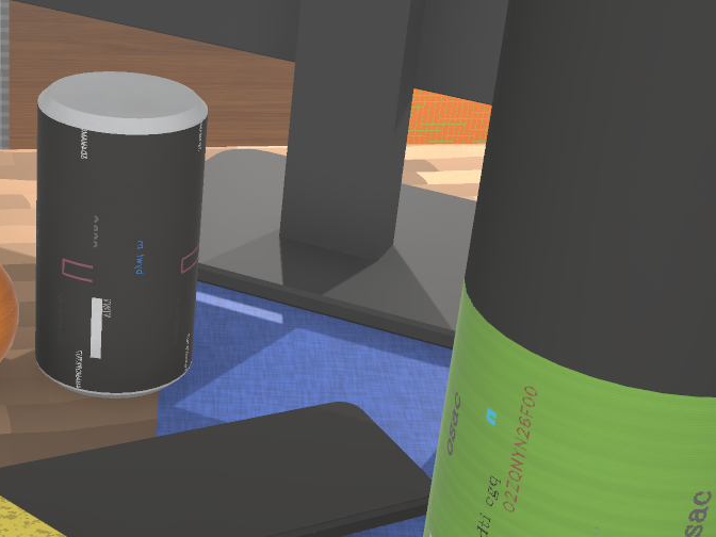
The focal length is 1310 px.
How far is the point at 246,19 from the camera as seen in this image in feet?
2.232

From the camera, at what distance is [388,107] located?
2.103 ft

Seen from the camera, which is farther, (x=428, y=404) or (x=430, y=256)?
(x=430, y=256)

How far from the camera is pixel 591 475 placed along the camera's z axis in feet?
0.951

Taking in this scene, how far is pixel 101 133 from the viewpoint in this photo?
0.493 metres

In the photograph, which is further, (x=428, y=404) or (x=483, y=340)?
(x=428, y=404)

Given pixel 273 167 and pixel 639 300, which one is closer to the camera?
pixel 639 300

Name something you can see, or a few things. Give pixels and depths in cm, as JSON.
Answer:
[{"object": "can", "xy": [117, 231], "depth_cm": 51.0}, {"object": "phone", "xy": [229, 481], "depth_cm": 48.7}]

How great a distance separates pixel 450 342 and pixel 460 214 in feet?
0.483

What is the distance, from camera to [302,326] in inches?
24.48

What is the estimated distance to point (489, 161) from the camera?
0.297 m

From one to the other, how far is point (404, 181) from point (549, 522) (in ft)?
1.723

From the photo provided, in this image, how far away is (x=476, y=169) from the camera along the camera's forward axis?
845 mm

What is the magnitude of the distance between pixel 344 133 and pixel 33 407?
213 mm

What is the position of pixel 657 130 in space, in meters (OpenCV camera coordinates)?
(0.059, -0.027, 0.257)

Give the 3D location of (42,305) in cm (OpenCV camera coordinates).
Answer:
(-12.9, 1.5, 53.9)

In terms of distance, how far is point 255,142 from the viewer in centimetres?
281.9

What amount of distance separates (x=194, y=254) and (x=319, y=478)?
110 millimetres
